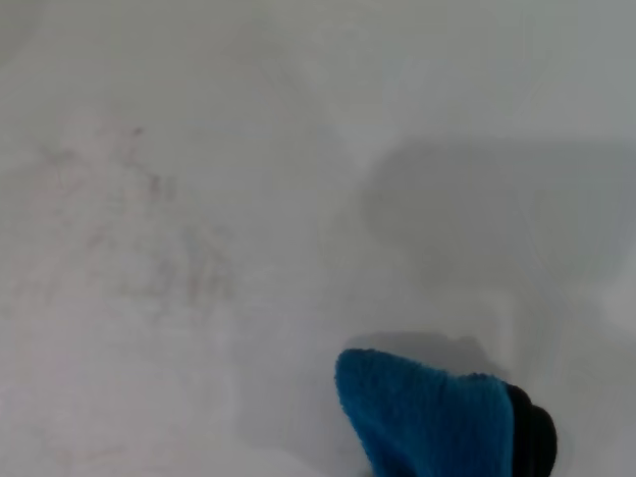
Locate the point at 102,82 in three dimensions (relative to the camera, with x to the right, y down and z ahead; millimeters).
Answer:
(-69, -50, 200)

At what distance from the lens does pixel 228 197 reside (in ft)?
0.650

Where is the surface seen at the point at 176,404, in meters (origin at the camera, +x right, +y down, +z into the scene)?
(-0.044, 0.052, 0.195)

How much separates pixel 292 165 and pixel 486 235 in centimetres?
7.0

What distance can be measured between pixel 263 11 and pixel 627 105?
12.7cm

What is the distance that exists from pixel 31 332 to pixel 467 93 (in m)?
0.160

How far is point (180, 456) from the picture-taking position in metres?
0.194

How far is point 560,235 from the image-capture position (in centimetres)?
21.2

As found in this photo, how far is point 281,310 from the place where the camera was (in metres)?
0.199

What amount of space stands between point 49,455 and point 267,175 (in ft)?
0.353

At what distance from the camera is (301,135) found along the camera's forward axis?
8.02 inches

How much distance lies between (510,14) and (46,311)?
7.04 inches

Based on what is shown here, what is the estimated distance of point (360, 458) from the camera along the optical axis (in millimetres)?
201

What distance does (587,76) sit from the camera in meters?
0.211

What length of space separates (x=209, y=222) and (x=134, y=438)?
7.0 cm

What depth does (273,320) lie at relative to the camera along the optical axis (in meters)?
0.199

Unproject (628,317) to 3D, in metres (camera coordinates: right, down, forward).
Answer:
(0.107, 0.027, 0.214)

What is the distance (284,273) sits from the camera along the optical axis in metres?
0.200
